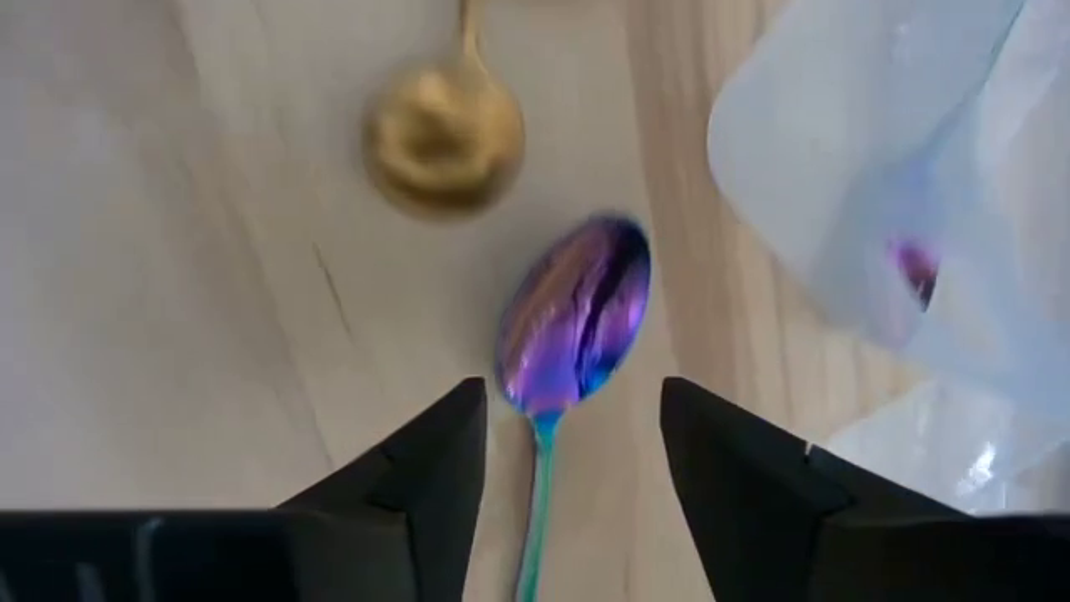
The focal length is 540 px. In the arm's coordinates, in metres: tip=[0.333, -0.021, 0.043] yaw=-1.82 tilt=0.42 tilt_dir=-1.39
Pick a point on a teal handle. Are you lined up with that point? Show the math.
Teal handle: pixel (544, 423)
Spot straight below the gripper: (522, 349)
Offset right in the picture ≈ 0.010 m
Offset up in the picture ≈ -0.026 m
Picture right, in the arm's axes = (cos(yaw), sin(yaw)) = (cos(-1.82), sin(-1.82)) = (-0.247, -0.969)
Picture up, in the arm's axes = (-sin(yaw), cos(yaw)) = (0.969, -0.247)
Move = offset right × picture right + offset up × picture up = 0.010 × (-0.247, -0.969) + (-0.026) × (0.969, -0.247) = (-0.028, -0.003) m
Goal = tip + move = (0.333, -0.021) + (-0.028, -0.003) = (0.305, -0.024) m
Distance to move = √((-0.028)² + (-0.003)²) = 0.028 m
Lined up (within 0.02 m)? 0.028 ≥ 0.02, so no
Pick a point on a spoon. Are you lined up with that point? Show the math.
Spoon: pixel (443, 124)
Spot straight below the gripper: (522, 349)
Offset right in the picture ≈ -0.018 m
Offset up in the picture ≈ 0.056 m
Picture right, in the arm's axes = (cos(yaw), sin(yaw)) = (cos(-1.82), sin(-1.82)) = (-0.247, -0.969)
Picture up, in the arm's axes = (-sin(yaw), cos(yaw)) = (0.969, -0.247)
Move = offset right × picture right + offset up × picture up = -0.018 × (-0.247, -0.969) + 0.056 × (0.969, -0.247) = (0.059, 0.004) m
Goal = tip + move = (0.333, -0.021) + (0.059, 0.004) = (0.392, -0.017) m
Distance to move = √(0.059² + 0.004²) = 0.059 m
Lined up (within 0.02 m)? 0.059 ≥ 0.02, so no
